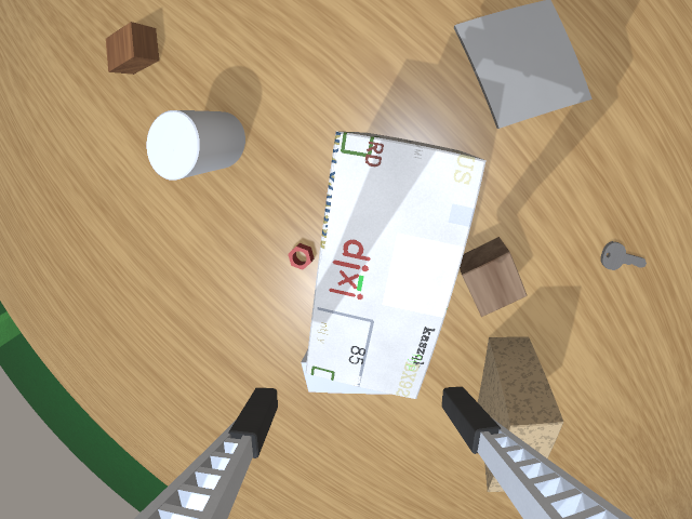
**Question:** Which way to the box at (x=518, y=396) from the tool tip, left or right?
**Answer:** right

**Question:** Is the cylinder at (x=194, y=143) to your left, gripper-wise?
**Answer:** yes

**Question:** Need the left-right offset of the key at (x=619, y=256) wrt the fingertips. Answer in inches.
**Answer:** 7.8 in to the right

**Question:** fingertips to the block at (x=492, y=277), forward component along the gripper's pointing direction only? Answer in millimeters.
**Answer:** about 59 mm

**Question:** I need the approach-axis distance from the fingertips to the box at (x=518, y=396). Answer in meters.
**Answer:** about 0.042 m

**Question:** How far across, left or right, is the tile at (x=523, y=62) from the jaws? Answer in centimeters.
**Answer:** 10.6 cm to the right

